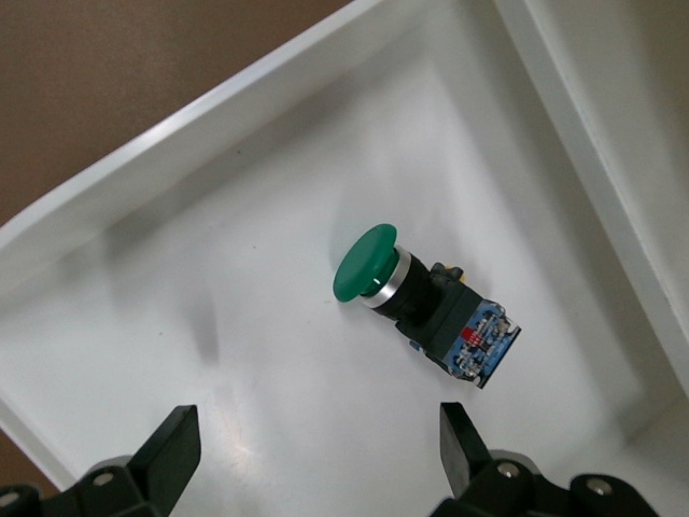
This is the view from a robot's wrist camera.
In this picture, how far from the camera is the button at (420, 303)? No need to be exact. Spell it out.
Answer: eighteen centimetres
If you measured straight from the surface at (659, 145) to the button at (420, 303) with a ruler, what would you get? No need to be exact. Spell it out.
Answer: eleven centimetres
Give the 3D distance separating the surface at (403, 87) and the surface at (206, 307). No need to be exact. Spell it out.
Answer: thirteen centimetres
Does the camera see the surface at (598, 434) at a greater distance than the surface at (255, 117)? Return a boolean.
Answer: true
Estimate how far from the lens the surface at (450, 447) is. No need to be exact. Spell it out.
Answer: thirteen centimetres
How far apart, point to point, are the surface at (255, 117) and the surface at (450, 447)? No need to be exact. Spell it out.
Answer: fourteen centimetres
